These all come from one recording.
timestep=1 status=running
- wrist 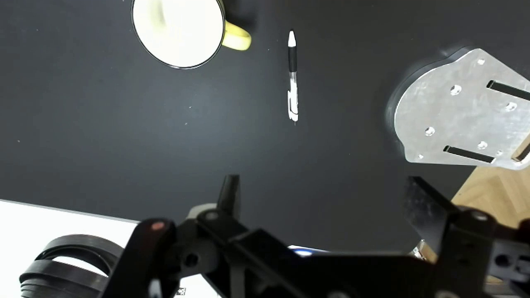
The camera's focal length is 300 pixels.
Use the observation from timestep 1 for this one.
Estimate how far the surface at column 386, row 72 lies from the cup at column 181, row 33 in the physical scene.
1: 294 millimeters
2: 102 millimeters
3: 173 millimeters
1
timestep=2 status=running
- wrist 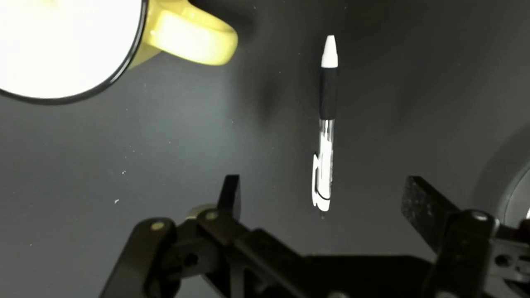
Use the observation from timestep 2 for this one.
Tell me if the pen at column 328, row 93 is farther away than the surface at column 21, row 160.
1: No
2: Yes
1
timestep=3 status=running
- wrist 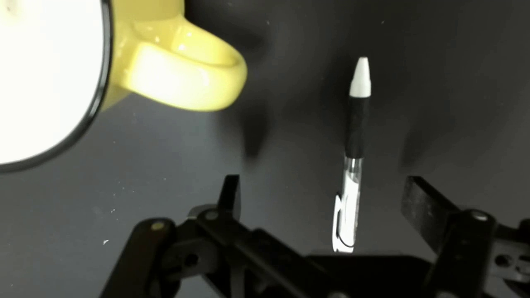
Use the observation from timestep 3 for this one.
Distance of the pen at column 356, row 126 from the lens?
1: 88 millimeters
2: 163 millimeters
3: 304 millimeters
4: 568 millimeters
2
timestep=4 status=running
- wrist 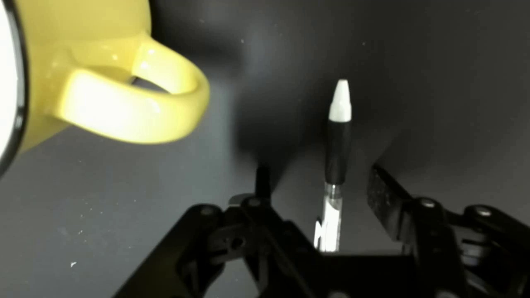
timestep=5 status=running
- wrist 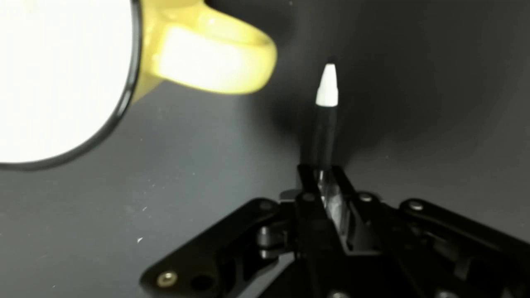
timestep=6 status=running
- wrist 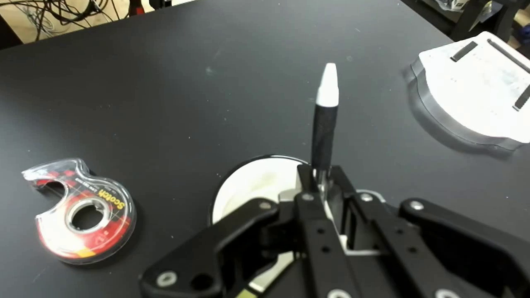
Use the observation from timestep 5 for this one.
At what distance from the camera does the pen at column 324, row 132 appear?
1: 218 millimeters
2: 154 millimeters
2
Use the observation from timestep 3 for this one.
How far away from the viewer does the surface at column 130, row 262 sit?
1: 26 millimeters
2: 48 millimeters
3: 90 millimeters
3
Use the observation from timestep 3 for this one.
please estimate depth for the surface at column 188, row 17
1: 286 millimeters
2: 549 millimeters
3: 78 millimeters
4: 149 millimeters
4
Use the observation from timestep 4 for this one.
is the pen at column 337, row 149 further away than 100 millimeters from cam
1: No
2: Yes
2
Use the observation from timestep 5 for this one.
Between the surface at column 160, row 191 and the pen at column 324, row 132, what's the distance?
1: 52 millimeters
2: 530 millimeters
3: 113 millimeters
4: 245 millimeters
3
